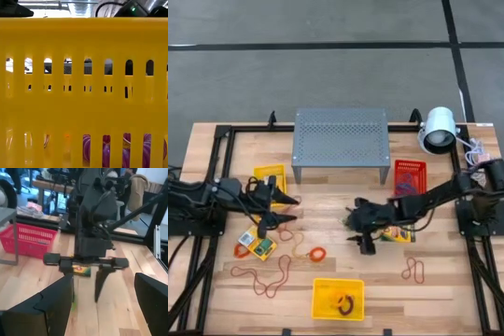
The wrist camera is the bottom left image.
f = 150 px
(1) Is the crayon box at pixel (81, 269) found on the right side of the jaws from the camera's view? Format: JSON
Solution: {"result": false}
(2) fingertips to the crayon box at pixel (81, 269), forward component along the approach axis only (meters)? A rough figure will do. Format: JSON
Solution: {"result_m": 0.31}
